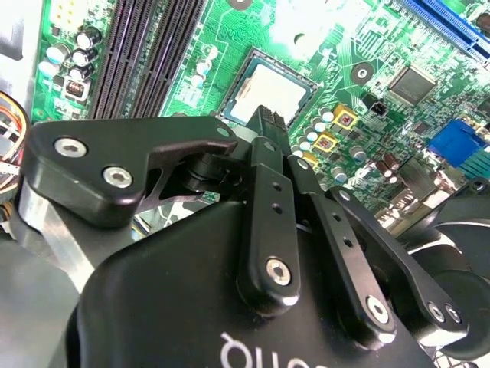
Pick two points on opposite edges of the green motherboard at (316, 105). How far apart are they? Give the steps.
Actual size: about 26.0 cm
Edge pixels: (34, 105), (481, 105)
Apparent size = 481 - 34 = 447 px
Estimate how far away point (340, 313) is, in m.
0.073
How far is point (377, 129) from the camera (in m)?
0.184
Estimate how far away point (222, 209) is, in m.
0.086
